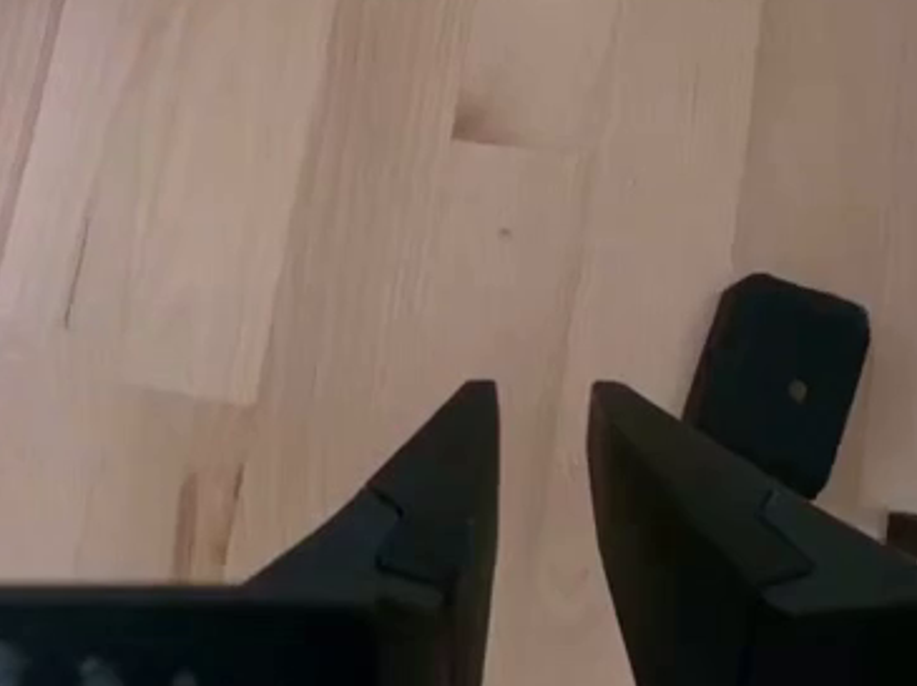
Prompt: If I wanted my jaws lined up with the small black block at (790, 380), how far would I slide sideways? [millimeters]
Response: 80 mm right

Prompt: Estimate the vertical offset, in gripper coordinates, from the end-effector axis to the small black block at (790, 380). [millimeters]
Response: 48 mm down

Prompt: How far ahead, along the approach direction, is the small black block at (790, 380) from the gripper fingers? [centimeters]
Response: Around 11 cm

